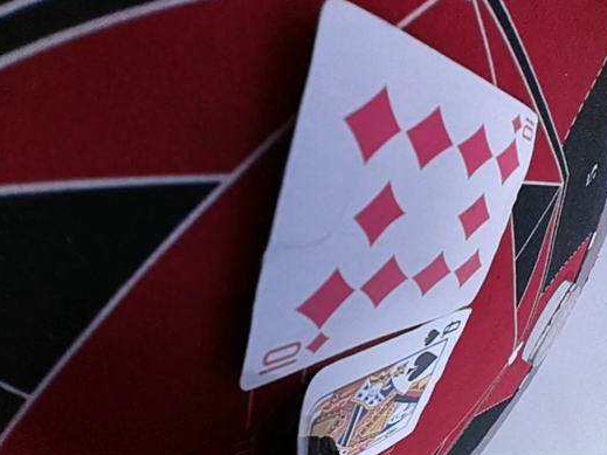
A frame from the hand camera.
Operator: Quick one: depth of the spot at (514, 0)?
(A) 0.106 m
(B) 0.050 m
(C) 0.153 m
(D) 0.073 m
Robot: D
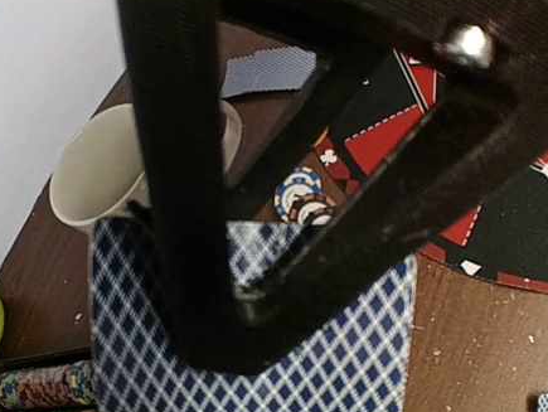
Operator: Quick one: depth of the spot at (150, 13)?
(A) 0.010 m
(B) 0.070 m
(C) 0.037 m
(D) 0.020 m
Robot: C
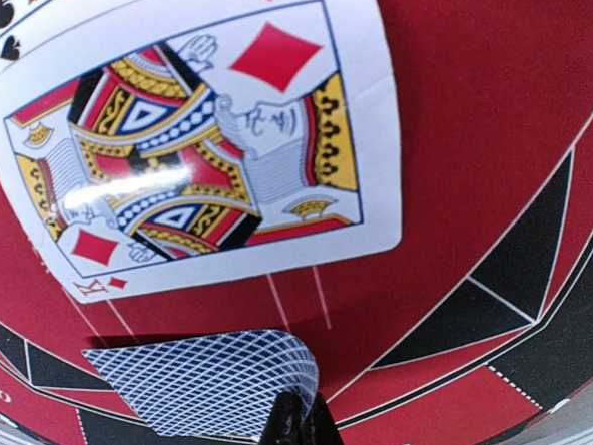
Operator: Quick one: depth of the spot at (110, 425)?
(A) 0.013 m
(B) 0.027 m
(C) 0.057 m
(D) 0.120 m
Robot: D
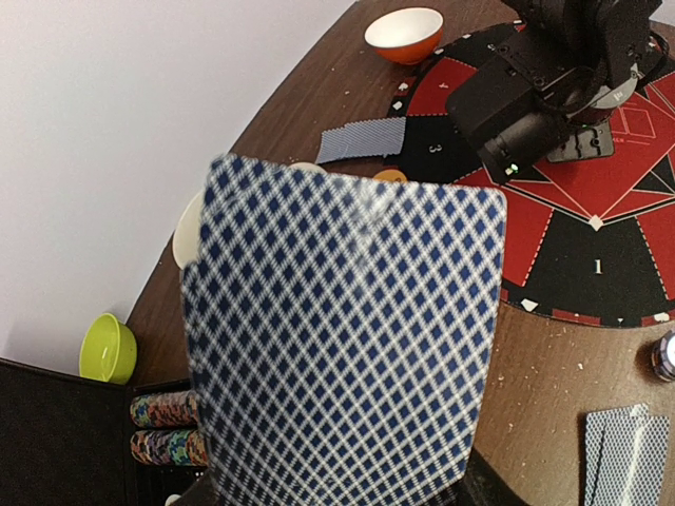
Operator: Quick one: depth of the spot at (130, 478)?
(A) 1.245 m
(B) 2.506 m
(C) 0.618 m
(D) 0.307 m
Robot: D
